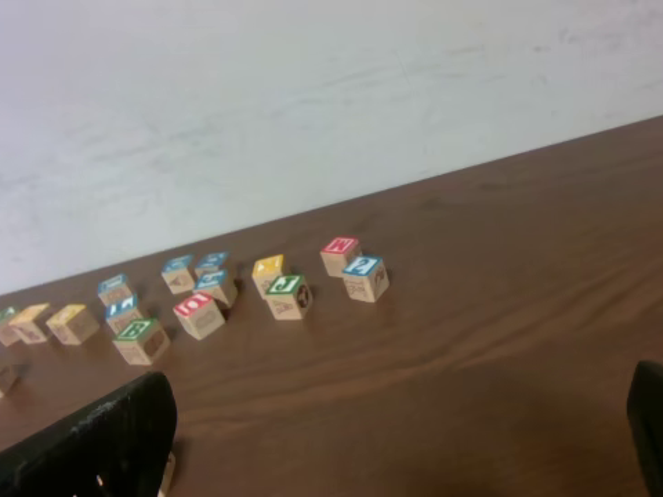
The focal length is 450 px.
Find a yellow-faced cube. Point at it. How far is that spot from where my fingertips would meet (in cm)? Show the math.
Where the fingertips would meet: at (391, 410), depth ≈ 9.5 cm
Yellow-faced cube: at (72, 323), depth ≈ 45.5 cm
Forward = object depth - fingertip depth = 45.5 - 9.5 = 36.0 cm
Right of the fingertips ≈ -32.8 cm
Down from the fingertips ≈ 4.5 cm
Distance = √(forward² + right² + down²) = √(36.0² + (-32.8)² + 4.5²) = 48.9 cm
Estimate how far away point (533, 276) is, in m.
0.392
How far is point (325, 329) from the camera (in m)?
0.395
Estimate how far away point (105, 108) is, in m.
0.530
